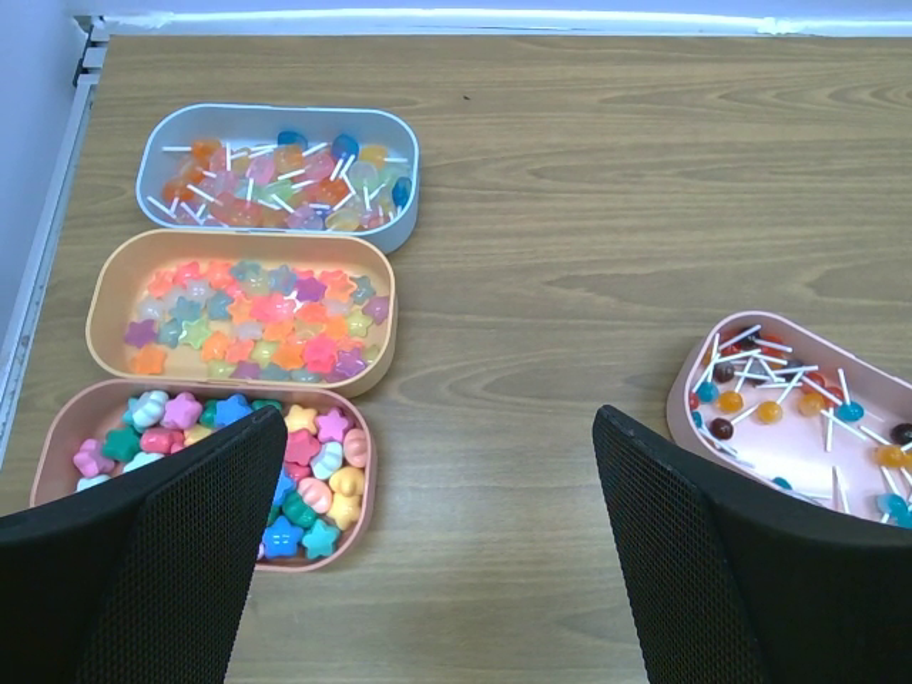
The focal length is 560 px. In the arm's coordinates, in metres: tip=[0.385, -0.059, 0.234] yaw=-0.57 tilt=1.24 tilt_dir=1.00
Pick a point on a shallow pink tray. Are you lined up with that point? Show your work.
Shallow pink tray: pixel (787, 449)
Spot straight below the gripper: (446, 501)
Error right in the image ≈ 0.220 m
Error up in the image ≈ 0.032 m
Image right, in the arm's axes = (cos(yaw), sin(yaw)) = (cos(-0.57), sin(-0.57)) = (0.842, -0.540)
Image up, in the arm's axes = (-sin(yaw), cos(yaw)) = (0.540, 0.842)
Move = error right × image right + error up × image up = 0.220 × (0.842, -0.540) + 0.032 × (0.540, 0.842) = (0.203, -0.092) m
Goal = tip + move = (0.385, -0.059) + (0.203, -0.092) = (0.588, -0.151) m
Distance to move = √(0.203² + (-0.092)²) = 0.223 m
Lined up (within 0.02 m)? 0.223 ≥ 0.02, so no
